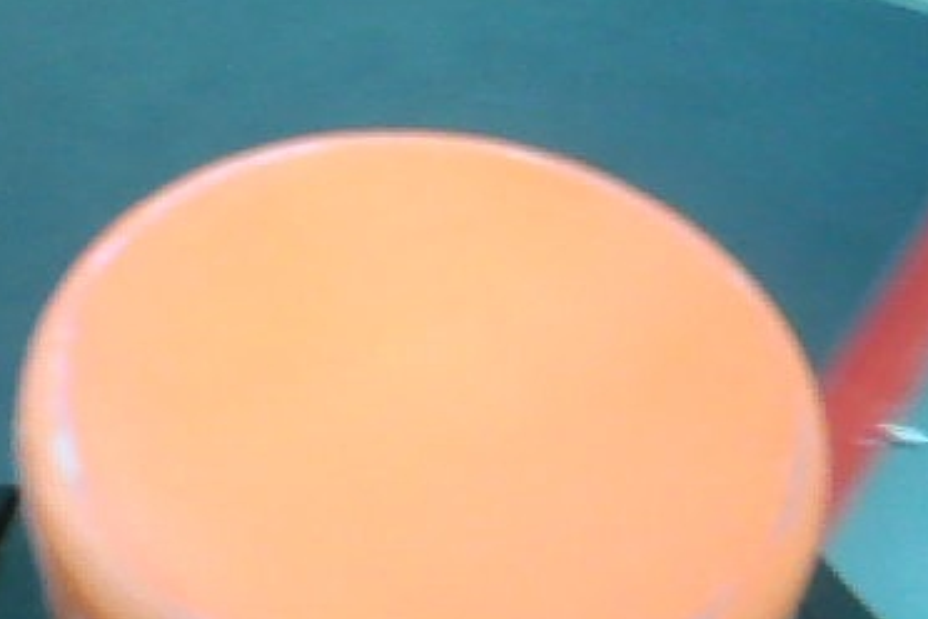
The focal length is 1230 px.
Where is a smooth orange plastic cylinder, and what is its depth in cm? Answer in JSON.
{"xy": [425, 465], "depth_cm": 7.6}
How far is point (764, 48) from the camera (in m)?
0.680
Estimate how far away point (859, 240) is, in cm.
58.0
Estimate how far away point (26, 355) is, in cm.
52.7
